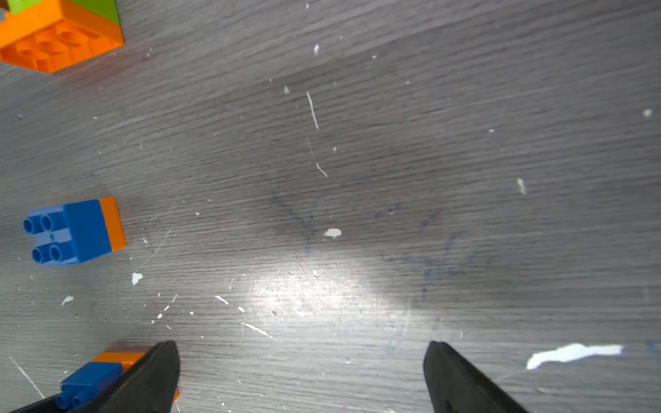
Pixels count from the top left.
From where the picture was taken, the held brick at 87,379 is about 15.5 centimeters away.
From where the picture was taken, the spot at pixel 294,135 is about 12.6 centimeters away.
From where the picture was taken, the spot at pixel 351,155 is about 12.2 centimeters away.
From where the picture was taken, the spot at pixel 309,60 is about 11.8 centimeters away.
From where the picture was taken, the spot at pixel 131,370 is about 7.3 centimeters away.
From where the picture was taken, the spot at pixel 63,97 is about 15.1 centimeters away.
